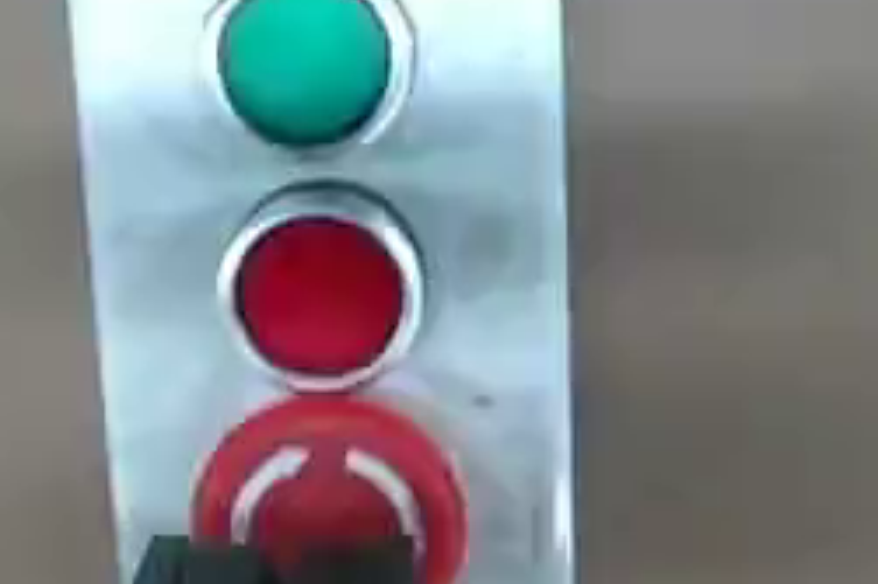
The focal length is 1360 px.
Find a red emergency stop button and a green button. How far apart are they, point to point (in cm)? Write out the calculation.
Red emergency stop button: pixel (323, 470), depth: about 18.5 cm
Green button: pixel (306, 57), depth: about 18.5 cm
Offset across the image: about 5.6 cm
Depth offset = 18.5 - 18.5 = 0.0 cm
Straight-line distance = sqrt(offset across the image^2 + depth offset^2) = sqrt(5.6^2 + 0.0^2) = 5.6 cm
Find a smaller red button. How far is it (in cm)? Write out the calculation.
Location: (323, 295)
Opposite edges: (236, 298), (407, 298)
Apparent span = 407 - 236 = 171 px
Real span: about 2.4 cm
Depth = focal length * real span / apparent span = 1360 * 2.4 / 171 = 19.1 cm
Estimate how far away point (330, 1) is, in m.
0.18
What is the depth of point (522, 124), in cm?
19.4
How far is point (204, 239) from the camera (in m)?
0.20
